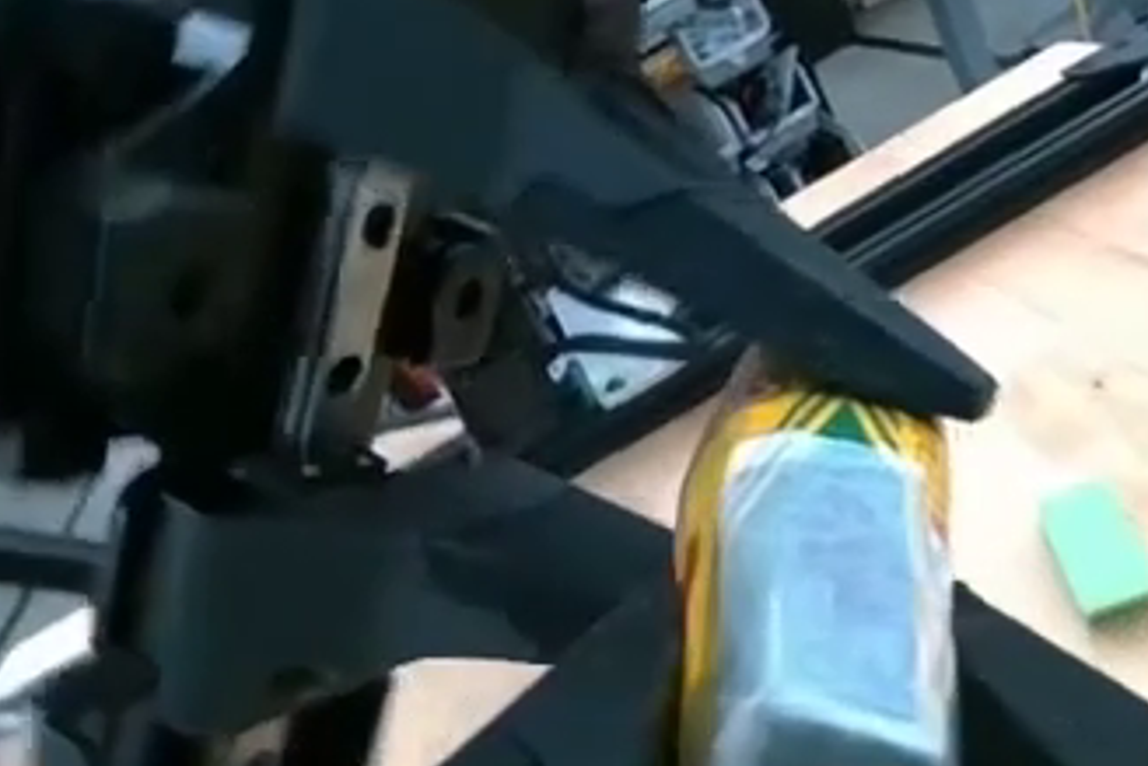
The eraser located at (1090, 533) less wide than 10 mm? no
How far is the eraser located at (1090, 533) from me, looking through this camera? (Unit: millimeters) 316 mm
